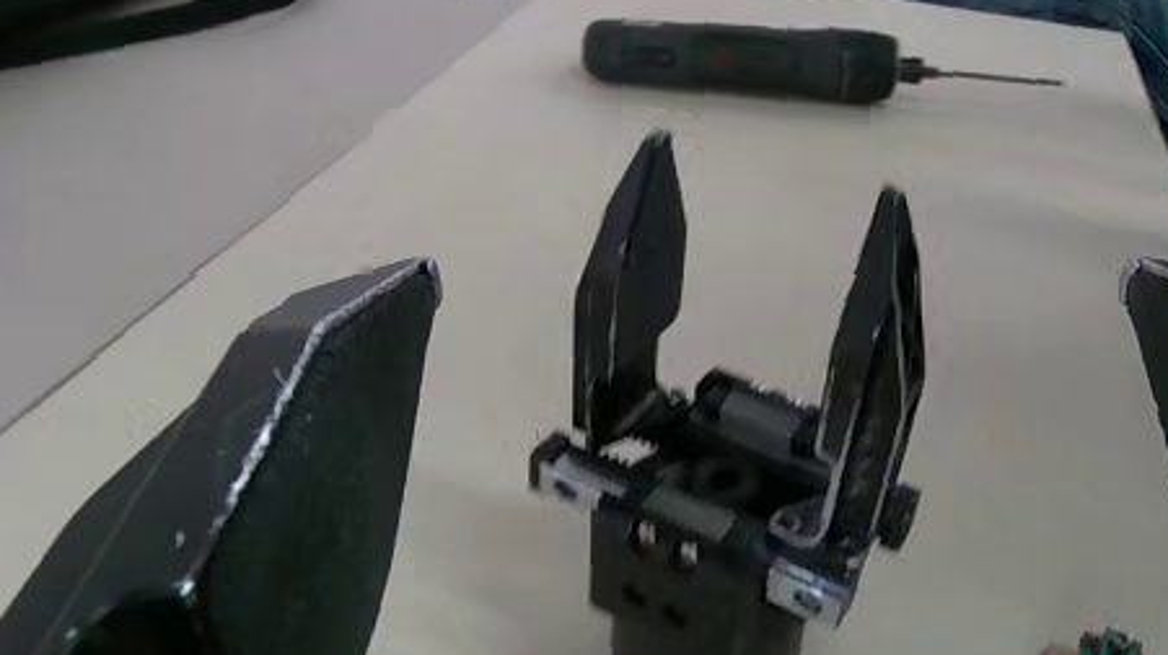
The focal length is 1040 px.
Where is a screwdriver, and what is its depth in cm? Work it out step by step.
Pixel: (835, 66)
Edges: (583, 44), (1063, 84)
Apparent size = sqrt((1063 - 583)^2 + (84 - 44)^2) = 482 px
True size ≈ 28.5 cm
Distance = focal length * true size / apparent size = 1040 * 28.5 / 482 = 61.5 cm
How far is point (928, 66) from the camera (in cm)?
62.9
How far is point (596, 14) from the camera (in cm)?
66.6
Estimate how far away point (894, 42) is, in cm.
57.0
